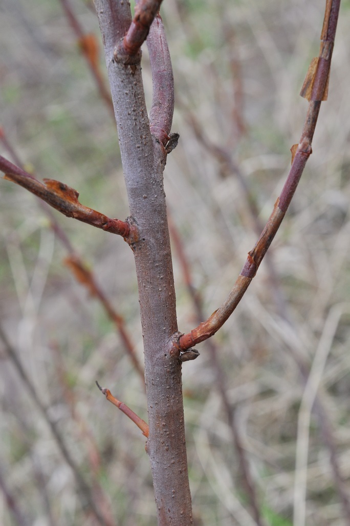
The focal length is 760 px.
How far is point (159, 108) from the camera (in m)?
0.259
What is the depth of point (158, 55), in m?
0.262
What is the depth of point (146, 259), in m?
0.251
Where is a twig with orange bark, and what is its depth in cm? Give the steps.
Pixel: (125, 410)
Endpoints: (95, 382), (149, 432)
Apparent size = sqrt((149 - 95)**2 + (432 - 382)**2) = 74 px
Physical size ~ 2.6 cm
Distance from the camera = focal length * physical size / apparent size = 760 * 2.6 / 74 = 26.7 cm
